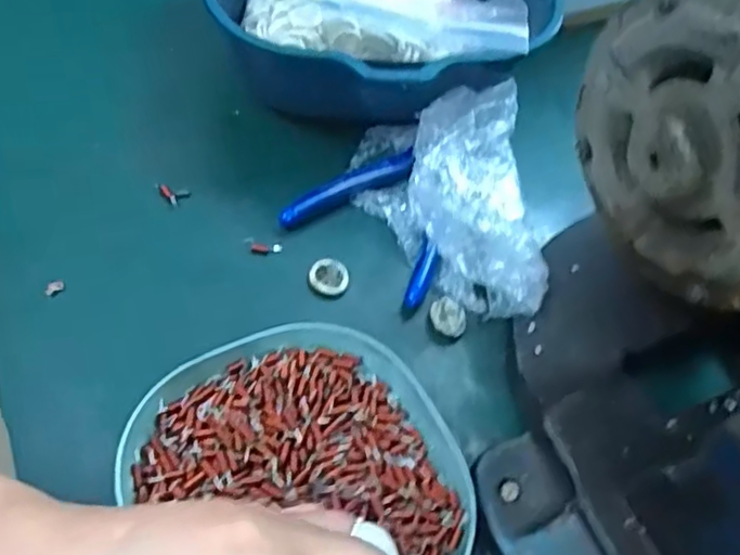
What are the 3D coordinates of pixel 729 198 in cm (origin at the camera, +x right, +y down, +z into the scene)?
(13.5, -3.0, 27.3)

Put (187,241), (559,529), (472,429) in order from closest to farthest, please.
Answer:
1. (559,529)
2. (472,429)
3. (187,241)

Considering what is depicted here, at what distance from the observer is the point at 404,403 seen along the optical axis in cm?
31.7

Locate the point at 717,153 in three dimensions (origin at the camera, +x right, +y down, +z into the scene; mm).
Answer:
(129, -46, 270)

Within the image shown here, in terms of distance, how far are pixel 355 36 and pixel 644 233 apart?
0.646 feet

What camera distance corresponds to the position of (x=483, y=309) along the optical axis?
372 millimetres

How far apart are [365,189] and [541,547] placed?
205 millimetres

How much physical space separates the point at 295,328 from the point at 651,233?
0.162 metres

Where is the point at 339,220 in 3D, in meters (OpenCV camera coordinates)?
(-0.017, -0.032, 0.392)

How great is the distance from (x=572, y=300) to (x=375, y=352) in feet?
0.356

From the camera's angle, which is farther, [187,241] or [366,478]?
[187,241]

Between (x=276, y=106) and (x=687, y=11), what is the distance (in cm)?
23.1

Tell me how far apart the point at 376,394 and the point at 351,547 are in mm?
121

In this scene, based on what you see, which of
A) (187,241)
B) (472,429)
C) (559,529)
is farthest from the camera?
(187,241)

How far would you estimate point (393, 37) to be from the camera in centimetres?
38.9

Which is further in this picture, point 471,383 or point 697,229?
point 471,383

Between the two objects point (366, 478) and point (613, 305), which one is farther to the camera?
point (613, 305)

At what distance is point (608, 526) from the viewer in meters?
0.282

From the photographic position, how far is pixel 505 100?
1.328ft

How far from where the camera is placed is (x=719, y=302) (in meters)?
0.292

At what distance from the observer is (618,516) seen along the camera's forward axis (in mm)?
284

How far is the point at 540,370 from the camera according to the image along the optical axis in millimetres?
332

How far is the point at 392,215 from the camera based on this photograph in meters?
0.380
